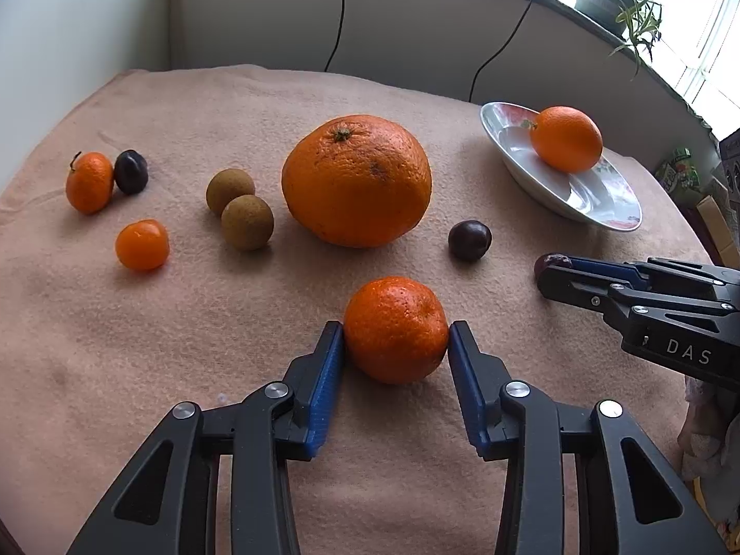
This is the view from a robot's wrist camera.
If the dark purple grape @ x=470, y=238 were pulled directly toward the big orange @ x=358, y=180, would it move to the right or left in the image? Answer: Left.
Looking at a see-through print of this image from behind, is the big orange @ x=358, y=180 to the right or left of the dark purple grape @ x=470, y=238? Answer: Right.
